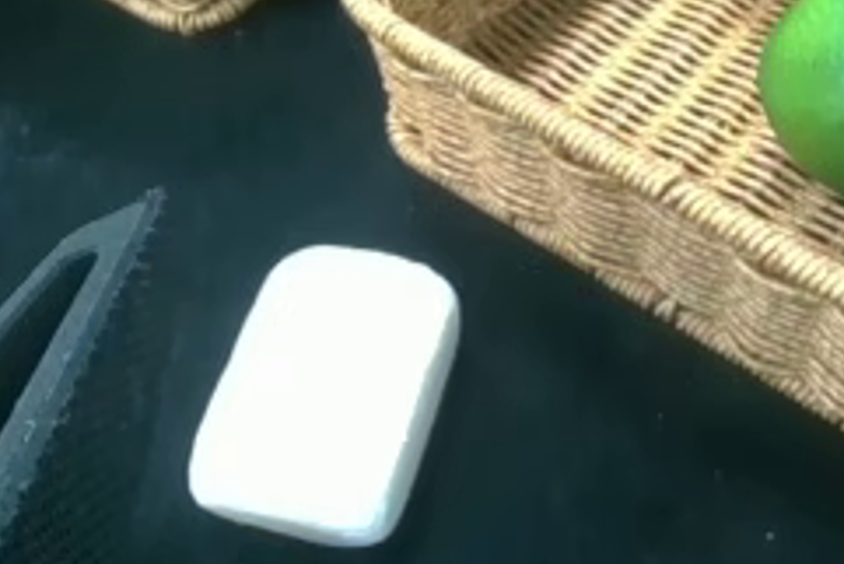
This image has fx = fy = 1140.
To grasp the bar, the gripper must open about 6.3 cm.
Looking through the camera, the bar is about 32.3 cm away.
